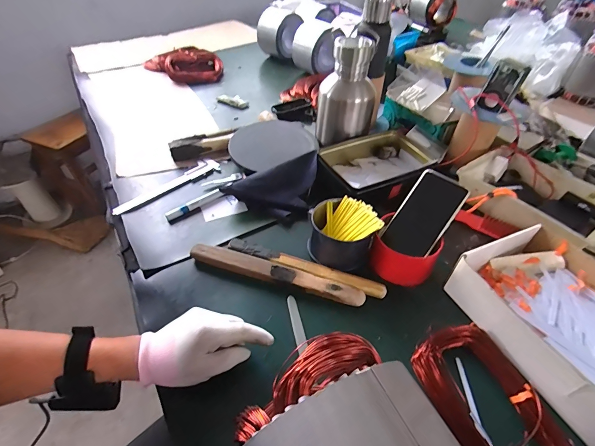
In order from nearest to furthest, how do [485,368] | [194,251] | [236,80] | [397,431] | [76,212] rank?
[397,431]
[485,368]
[194,251]
[236,80]
[76,212]

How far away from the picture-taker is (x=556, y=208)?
632 millimetres

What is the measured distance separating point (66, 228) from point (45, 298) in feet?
1.190

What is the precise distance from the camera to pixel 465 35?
1538 mm

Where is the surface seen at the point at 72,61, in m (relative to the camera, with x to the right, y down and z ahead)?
(-0.808, -0.580, 1.153)

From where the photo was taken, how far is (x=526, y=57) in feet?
3.459

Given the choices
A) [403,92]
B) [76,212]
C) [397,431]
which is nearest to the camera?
[397,431]

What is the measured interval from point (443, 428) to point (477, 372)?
0.811ft

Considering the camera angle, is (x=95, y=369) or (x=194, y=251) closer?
(x=95, y=369)

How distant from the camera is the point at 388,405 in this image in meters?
0.202

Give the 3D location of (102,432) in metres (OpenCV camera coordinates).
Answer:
(-0.624, 0.670, 1.024)

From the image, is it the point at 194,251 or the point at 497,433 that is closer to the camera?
the point at 497,433

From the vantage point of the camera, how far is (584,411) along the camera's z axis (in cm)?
34.6

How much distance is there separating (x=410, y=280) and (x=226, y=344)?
287mm

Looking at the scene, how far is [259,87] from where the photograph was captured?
116.7 centimetres

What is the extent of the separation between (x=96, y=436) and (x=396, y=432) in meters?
1.212

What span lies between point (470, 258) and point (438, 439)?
32.1 centimetres

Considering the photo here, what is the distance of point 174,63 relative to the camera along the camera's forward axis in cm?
108.3

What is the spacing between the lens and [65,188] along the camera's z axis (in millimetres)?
1608

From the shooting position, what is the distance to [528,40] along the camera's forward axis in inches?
40.17

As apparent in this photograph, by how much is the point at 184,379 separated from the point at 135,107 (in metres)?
1.002

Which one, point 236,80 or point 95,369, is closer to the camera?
point 95,369

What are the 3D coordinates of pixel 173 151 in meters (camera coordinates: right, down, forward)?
(-0.276, -0.159, 0.715)
